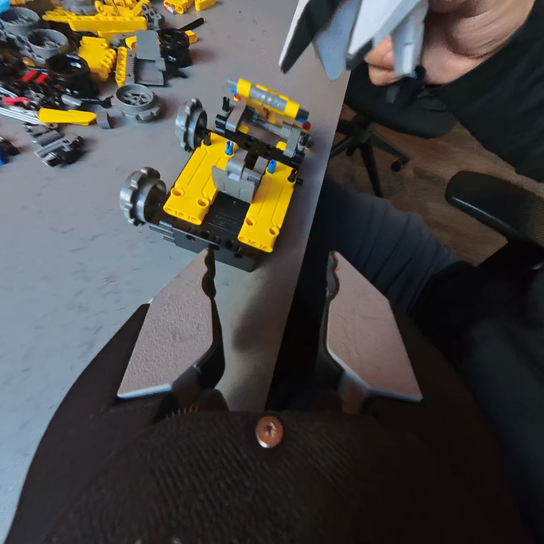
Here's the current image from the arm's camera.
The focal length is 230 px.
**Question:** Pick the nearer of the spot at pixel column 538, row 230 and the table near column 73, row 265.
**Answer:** The table near column 73, row 265

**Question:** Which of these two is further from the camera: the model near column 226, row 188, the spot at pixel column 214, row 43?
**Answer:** The spot at pixel column 214, row 43

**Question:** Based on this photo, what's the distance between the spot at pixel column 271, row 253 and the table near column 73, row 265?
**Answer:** 13.3 cm

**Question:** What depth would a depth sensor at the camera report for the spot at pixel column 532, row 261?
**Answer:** 31.4 cm

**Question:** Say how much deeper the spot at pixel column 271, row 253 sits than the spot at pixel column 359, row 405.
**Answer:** 11.4 cm

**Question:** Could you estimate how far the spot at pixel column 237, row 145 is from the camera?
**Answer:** 16.3 cm

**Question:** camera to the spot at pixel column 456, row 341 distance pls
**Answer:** 20.3 cm

